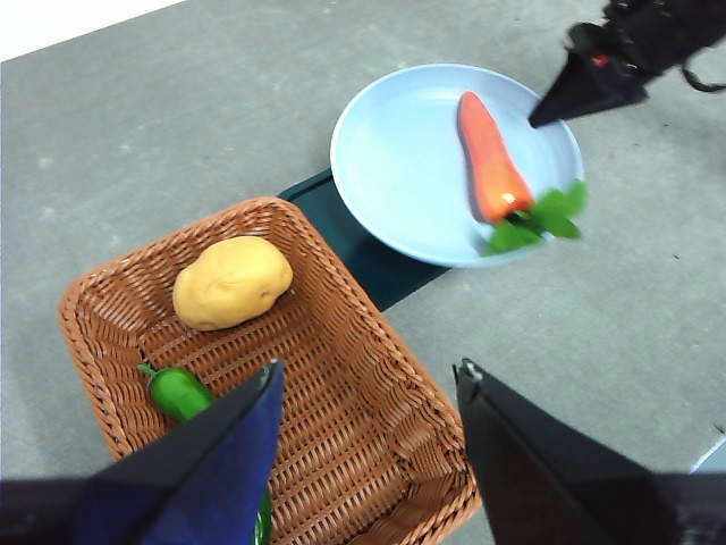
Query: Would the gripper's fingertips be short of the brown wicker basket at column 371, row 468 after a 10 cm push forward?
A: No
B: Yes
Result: B
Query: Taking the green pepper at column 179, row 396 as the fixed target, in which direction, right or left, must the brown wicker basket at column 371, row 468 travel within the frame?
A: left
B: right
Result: A
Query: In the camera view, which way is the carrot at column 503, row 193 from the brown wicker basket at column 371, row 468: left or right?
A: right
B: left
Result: A
